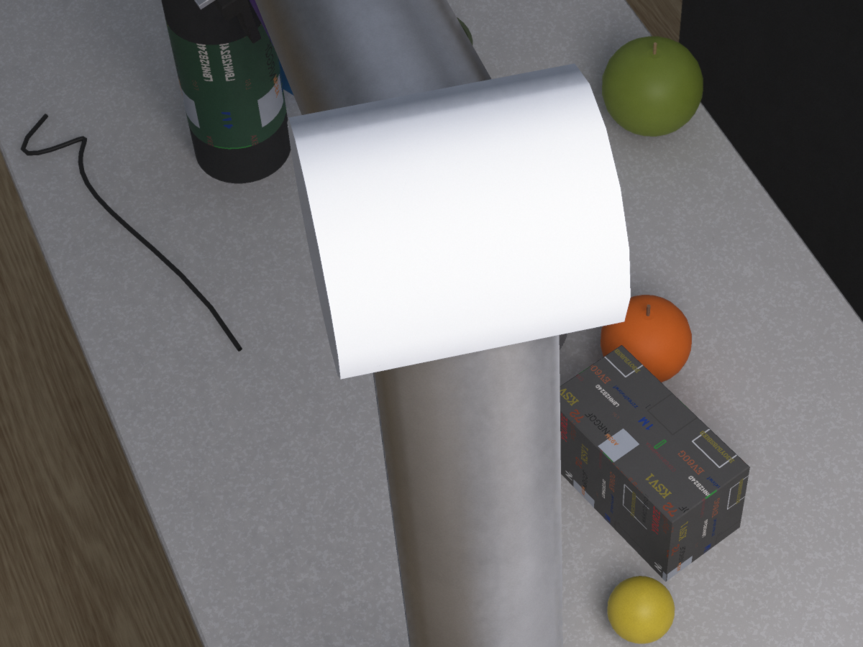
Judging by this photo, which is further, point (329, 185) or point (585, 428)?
point (585, 428)

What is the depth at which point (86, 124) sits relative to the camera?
1495 millimetres

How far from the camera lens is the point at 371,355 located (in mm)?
605

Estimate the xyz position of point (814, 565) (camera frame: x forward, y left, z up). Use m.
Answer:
(1.229, -0.251, -0.159)

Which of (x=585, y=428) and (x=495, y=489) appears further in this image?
(x=585, y=428)

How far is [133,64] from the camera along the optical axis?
1.53 m

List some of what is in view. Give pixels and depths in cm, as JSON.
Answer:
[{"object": "box", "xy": [649, 463], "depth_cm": 119.2}]

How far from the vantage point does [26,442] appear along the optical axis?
7.752 ft

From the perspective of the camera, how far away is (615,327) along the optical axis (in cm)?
128.9

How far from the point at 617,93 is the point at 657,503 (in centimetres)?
37.7

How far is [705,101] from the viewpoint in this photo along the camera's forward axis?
83.74 inches

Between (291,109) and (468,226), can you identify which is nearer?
(468,226)

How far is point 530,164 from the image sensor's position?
59.0 cm

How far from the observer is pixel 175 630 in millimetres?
2195

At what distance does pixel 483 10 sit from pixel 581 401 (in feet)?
1.50

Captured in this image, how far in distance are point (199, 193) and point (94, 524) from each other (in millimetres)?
937

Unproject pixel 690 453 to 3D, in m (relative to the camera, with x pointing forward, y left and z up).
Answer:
(1.195, -0.165, -0.083)

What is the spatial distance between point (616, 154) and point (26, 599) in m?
1.10
